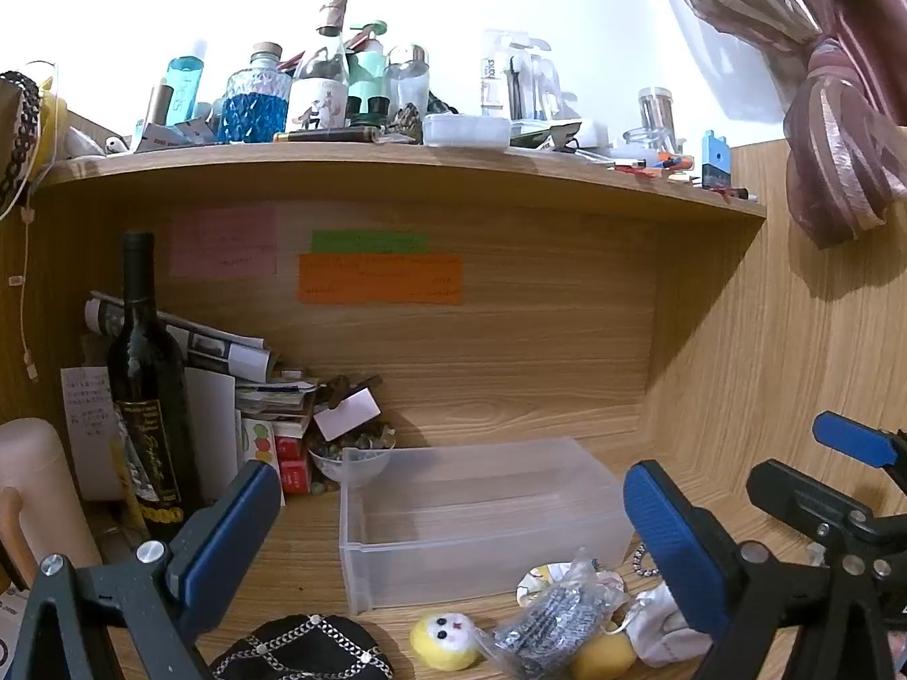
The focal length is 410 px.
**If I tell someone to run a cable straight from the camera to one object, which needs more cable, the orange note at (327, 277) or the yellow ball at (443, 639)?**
the orange note

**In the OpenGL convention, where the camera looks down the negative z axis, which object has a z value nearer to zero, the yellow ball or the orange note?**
the yellow ball

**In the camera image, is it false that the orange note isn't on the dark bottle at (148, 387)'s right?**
yes

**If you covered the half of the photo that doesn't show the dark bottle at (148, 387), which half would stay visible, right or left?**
left

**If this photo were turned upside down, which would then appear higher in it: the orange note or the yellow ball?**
the yellow ball

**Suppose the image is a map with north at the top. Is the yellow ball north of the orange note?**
no

